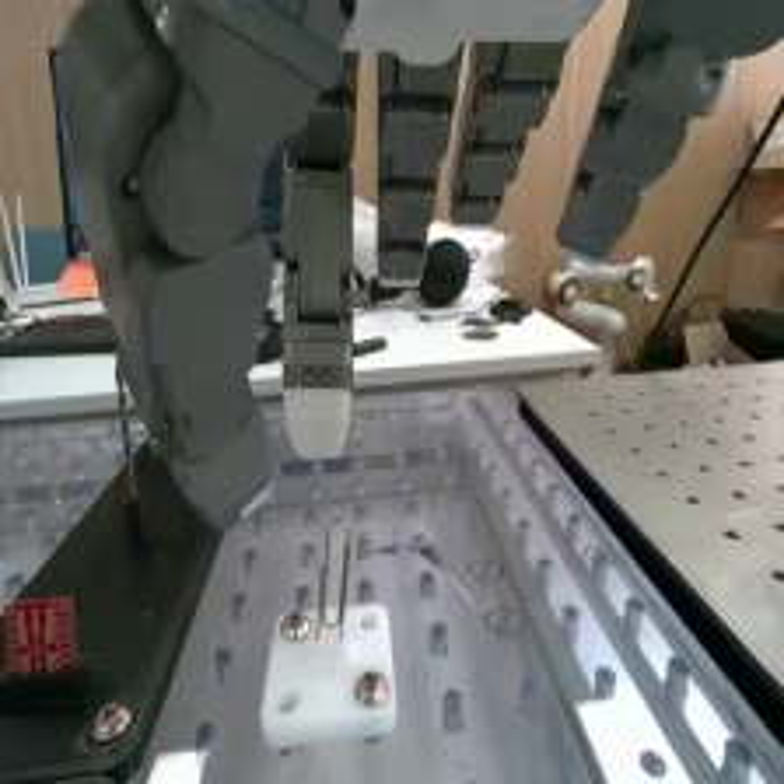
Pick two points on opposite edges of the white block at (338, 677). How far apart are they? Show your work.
Actual size ≈ 3.9 cm
Opposite edges: (267, 677), (393, 677)
Size in the image = 393 - 267 = 126 px
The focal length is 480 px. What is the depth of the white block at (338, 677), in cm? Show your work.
Distance = focal length × actual size / size in the image = 480 × 3.9 / 126 = 14.9 cm
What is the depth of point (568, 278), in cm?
242.5
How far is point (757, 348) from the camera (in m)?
2.000
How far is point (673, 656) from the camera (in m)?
0.157
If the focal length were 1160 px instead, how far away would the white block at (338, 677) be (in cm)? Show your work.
Distance = focal length × actual size / size in the image = 1160 × 3.9 / 126 = 35.9 cm
